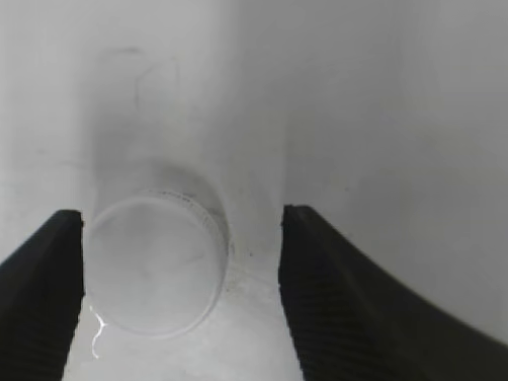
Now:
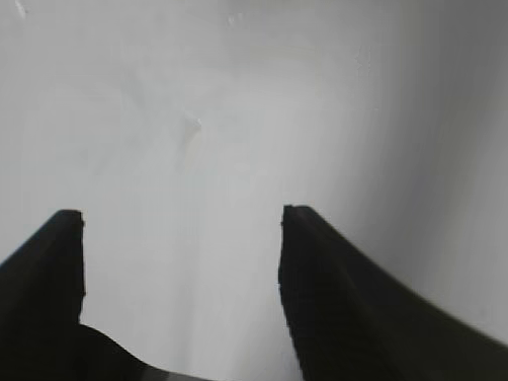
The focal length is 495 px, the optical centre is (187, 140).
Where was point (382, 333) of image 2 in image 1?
on the gripper
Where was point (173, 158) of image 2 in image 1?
out of view
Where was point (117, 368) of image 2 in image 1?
out of view
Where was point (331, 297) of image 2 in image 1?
on the gripper
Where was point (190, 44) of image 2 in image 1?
out of view
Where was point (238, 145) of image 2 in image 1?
out of view
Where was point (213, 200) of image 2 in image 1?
out of view
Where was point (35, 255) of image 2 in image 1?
on the gripper
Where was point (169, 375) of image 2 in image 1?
out of view
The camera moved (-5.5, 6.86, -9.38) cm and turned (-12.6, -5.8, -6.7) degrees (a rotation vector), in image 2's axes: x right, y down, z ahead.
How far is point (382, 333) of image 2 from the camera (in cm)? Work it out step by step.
Same point in image 1: it moves with the camera, so can't triangulate
Estimated depth ≈ 7.0 cm
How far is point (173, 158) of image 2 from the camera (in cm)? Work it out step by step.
Same point in image 1: out of view, so can't triangulate
Estimated depth ≈ 28.3 cm
